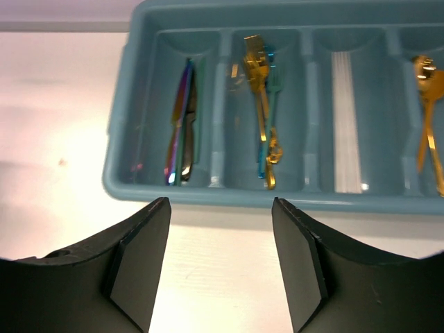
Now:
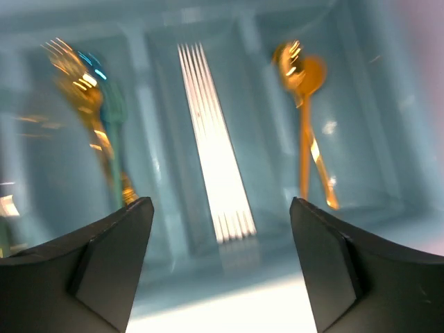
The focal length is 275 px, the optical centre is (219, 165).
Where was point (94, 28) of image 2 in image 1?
[282, 25]
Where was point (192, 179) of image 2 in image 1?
[323, 142]
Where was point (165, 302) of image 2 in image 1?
[304, 198]
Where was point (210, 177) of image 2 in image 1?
[337, 144]
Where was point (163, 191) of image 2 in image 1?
[311, 132]
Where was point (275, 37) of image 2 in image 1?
[411, 52]
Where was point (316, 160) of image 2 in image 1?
[431, 149]
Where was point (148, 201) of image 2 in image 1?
on the gripper
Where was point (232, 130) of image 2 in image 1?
[361, 114]
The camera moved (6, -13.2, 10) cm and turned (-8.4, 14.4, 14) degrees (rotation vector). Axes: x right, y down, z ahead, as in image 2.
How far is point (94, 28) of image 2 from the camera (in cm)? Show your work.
Same point in image 1: (282, 25)
Lens distortion: small
Corrected for the turn = (282, 25) rotated by (8.4, -14.4, -14) degrees = (171, -32)
Disparity in x = 171 - 94 = 77 px
Pixels from centre = 171 - 219 = -48 px
Depth = (focal length * move right - pixels from centre * move ahead) / disparity = (275 * 6 - (-48) * 10) / 77 = (1650 - (-480)) / 77 = 2130 / 77 = 27.7 cm
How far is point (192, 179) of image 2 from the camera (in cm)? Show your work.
Same point in image 1: (323, 142)
Lens distortion: small
Corrected for the turn = (323, 142) rotated by (8.4, -14.4, -14) degrees = (239, 88)
Disparity in y = 88 - 179 = -91 px
Pixels from centre = 88 - 165 = -77 px
Depth = (focal length * move down - pixels from centre * move ahead) / disparity = (275 * (-13.2) - (-77) * 10) / (-91) = (-3630 - (-770)) / (-91) = -2860 / (-91) = 31.4 cm
